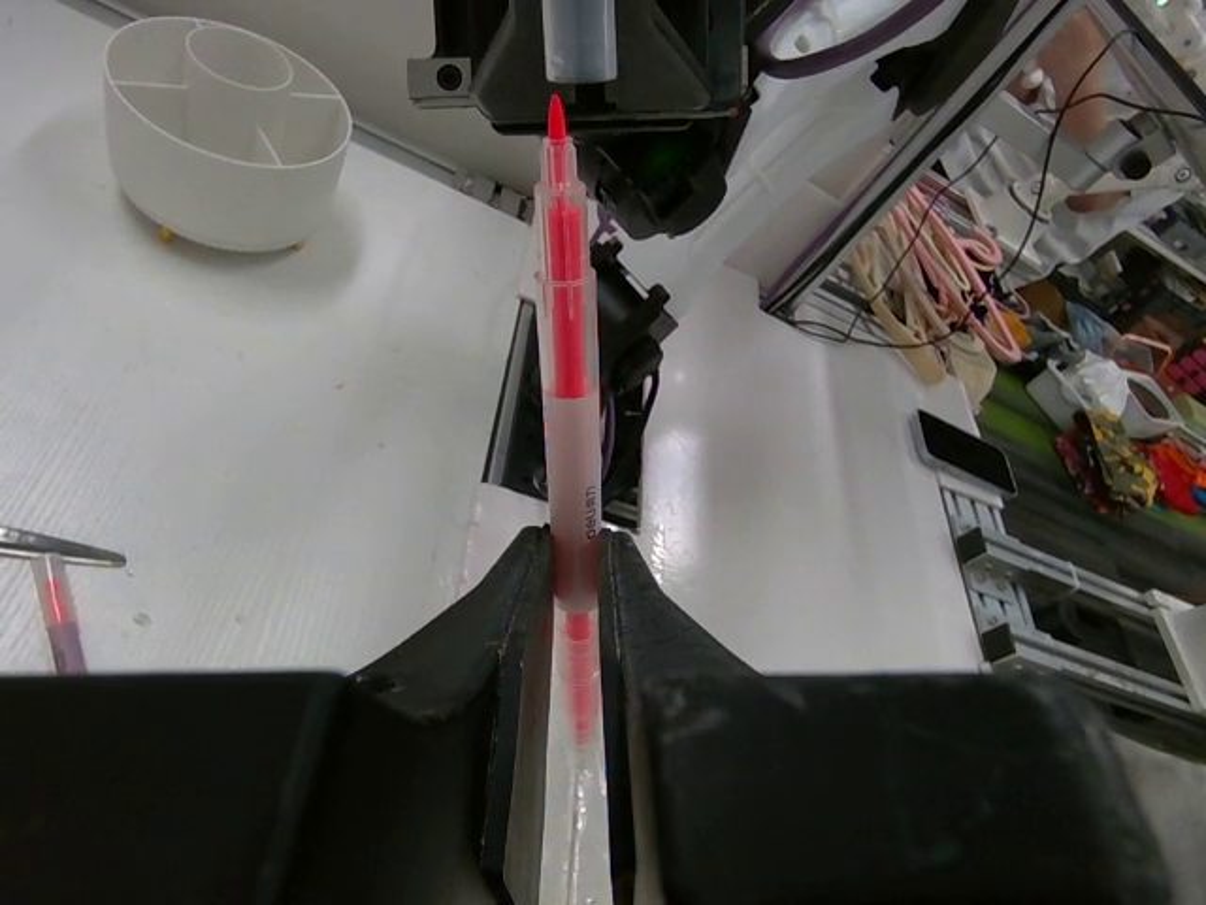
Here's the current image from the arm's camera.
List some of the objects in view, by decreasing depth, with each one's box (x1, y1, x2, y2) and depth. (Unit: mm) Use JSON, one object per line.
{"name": "white plastic container", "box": [1027, 362, 1183, 439], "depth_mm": 2708}
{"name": "black smartphone", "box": [914, 411, 1018, 498], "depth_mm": 819}
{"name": "white round organizer", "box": [104, 17, 352, 253], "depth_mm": 479}
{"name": "metal tweezers", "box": [0, 526, 126, 568], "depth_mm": 369}

